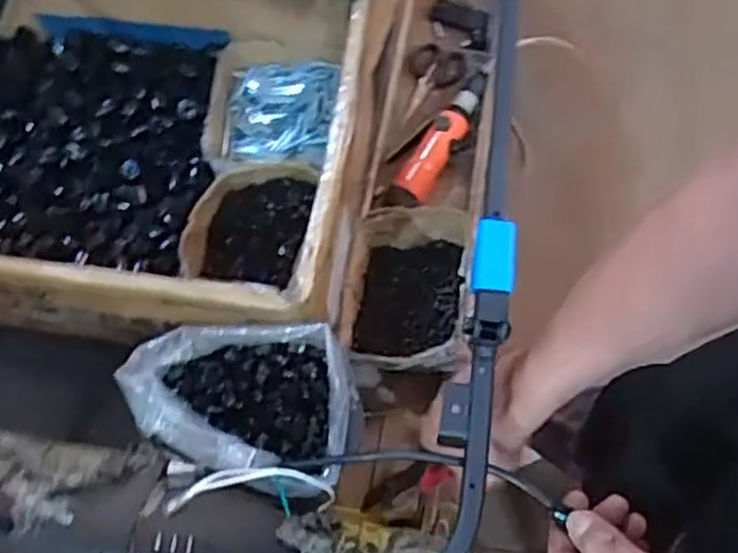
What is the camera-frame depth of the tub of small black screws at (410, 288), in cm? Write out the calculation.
Edges: (418, 206), (404, 369)
Physical span parallel to the image plane: about 16.8 cm
Apparent span = sqrt((418 - 404)^2 + (369 - 206)^2) = 164 px
Focal length: about 770 px
Depth = focal length * physical span / apparent span = 770 * 16.8 / 164 = 78.9 cm
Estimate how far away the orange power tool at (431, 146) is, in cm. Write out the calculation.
Edges: (471, 91), (408, 193)
Physical span parallel to the image plane: about 14.0 cm
Apparent span = sqrt((471 - 408)^2 + (193 - 91)^2) = 120 px
Depth = focal length * physical span / apparent span = 770 * 14.0 / 120 = 89.8 cm
